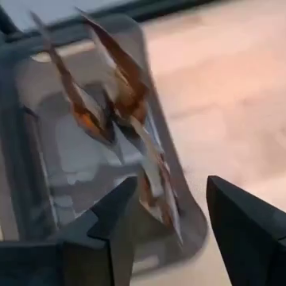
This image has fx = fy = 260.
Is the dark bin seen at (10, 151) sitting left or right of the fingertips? left
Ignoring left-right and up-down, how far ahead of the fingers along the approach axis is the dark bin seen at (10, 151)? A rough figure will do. 5in
